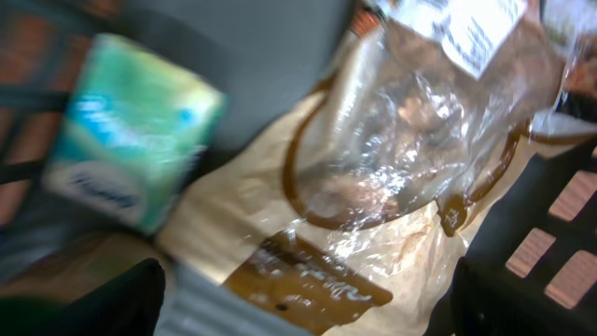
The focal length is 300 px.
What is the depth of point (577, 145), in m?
0.160
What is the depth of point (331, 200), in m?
0.164
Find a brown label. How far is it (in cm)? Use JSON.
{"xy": [291, 279], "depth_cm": 16.8}
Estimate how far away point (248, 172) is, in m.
0.161
